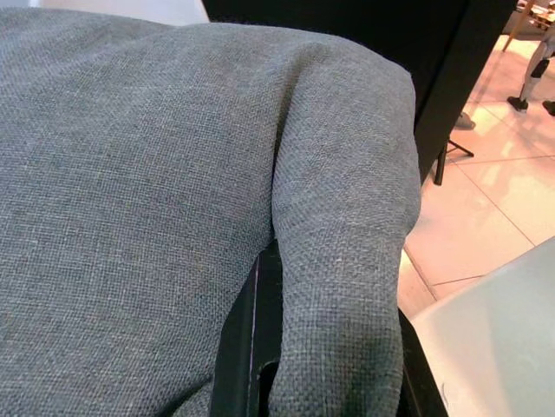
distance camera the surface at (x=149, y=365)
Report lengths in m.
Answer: Roughly 0.076 m
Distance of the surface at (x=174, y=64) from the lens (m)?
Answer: Roughly 0.120 m
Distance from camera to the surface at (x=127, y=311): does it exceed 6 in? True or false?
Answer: False
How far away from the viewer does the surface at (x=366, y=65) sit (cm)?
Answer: Roughly 12.3 cm
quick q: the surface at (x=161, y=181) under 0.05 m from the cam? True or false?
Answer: False
